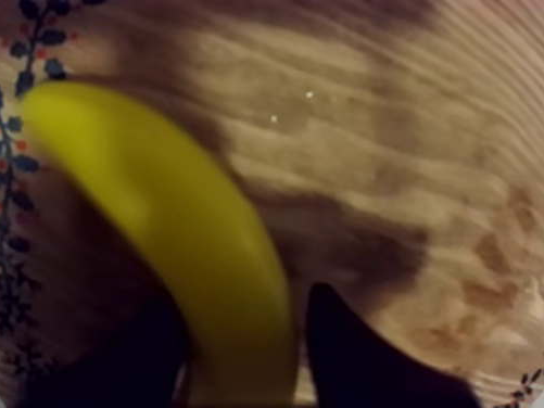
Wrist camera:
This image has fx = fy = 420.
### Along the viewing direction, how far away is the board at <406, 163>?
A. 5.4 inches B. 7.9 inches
A

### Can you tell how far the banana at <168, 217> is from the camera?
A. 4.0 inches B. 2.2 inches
A

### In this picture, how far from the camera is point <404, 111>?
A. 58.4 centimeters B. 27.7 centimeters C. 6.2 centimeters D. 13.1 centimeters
D

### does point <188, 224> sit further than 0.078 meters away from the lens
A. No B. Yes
B

